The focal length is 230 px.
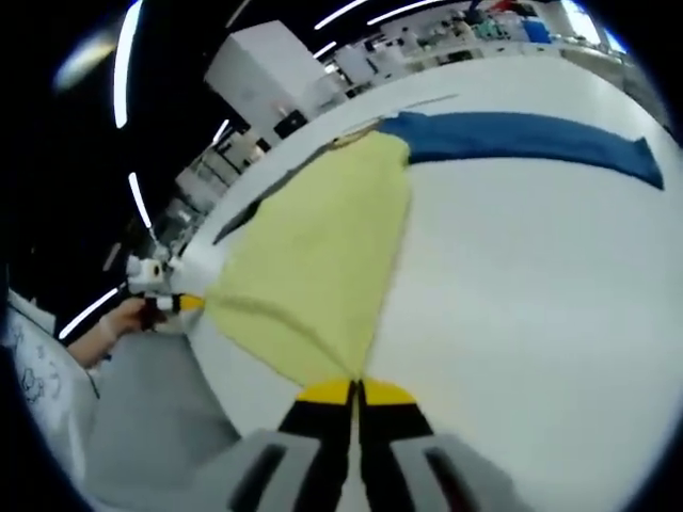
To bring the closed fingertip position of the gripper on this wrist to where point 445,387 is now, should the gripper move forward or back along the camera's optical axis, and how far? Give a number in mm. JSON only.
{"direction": "back", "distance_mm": 34}

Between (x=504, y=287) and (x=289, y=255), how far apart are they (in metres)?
0.212

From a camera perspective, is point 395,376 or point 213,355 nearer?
point 395,376

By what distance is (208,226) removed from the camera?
1004 millimetres

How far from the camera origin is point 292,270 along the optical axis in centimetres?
21.9

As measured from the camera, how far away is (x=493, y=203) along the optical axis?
5.29 inches

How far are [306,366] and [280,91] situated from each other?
10.212ft

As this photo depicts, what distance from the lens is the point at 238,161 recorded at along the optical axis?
16.220ft

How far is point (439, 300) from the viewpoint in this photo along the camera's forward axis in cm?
12.3

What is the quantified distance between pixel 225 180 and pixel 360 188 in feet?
20.414

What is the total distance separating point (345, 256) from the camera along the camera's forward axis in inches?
7.02

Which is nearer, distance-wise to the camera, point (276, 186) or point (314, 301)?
point (314, 301)

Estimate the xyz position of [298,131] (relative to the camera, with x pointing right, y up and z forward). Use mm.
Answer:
(-322, 843, 1095)

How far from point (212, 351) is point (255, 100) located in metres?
3.343

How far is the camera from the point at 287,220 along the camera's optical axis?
0.313 meters

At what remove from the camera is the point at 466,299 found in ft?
0.370

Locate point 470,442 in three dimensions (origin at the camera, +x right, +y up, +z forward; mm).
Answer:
(53, -77, 70)

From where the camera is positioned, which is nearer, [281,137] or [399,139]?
[399,139]

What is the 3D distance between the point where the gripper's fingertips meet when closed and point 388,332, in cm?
2.3

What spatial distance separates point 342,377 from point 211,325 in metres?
0.269

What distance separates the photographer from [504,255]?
0.111 m

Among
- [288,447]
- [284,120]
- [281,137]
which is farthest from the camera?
[281,137]

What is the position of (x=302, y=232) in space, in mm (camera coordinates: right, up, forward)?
(-60, 51, 260)

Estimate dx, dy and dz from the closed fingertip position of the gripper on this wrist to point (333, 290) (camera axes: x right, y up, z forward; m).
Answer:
(-0.026, 0.043, 0.037)

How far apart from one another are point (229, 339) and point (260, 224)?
231mm

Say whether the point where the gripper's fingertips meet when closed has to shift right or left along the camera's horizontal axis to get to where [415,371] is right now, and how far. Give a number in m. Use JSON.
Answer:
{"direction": "right", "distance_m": 0.022}

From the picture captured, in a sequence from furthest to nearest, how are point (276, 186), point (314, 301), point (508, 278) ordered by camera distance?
point (276, 186) → point (314, 301) → point (508, 278)
